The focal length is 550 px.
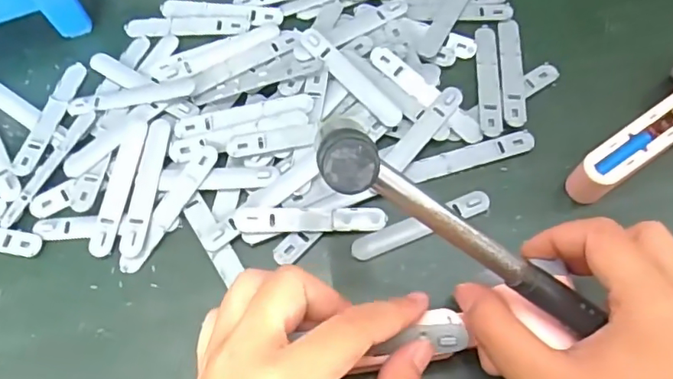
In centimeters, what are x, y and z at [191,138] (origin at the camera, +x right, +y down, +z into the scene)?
(-9.8, -3.4, 37.2)

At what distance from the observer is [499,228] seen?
1.158 feet

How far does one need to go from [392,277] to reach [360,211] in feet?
0.153

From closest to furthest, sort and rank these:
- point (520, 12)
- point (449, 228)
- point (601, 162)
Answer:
point (449, 228), point (601, 162), point (520, 12)

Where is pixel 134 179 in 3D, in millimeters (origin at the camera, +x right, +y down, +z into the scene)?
(-134, -6, 363)

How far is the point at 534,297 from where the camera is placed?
0.257 metres

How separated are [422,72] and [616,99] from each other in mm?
133

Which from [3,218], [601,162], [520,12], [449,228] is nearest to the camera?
[449,228]

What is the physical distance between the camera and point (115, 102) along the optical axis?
391 millimetres

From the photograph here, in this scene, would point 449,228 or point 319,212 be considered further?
point 319,212

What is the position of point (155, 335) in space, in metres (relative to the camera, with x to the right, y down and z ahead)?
(-0.111, 0.090, 0.337)

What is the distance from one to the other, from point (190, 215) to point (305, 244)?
78 millimetres

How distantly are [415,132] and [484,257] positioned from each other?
13.9 cm

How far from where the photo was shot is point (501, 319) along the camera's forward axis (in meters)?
0.271

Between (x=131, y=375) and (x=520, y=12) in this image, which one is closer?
(x=131, y=375)

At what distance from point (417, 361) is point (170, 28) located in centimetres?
30.4

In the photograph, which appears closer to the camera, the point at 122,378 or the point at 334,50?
the point at 122,378

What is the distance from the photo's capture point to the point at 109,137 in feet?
1.236

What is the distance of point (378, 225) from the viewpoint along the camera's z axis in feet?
1.161

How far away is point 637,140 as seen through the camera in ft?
1.096

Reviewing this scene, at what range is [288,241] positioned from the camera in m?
0.351

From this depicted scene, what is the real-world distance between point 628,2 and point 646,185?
0.496 ft

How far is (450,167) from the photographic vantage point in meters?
0.369
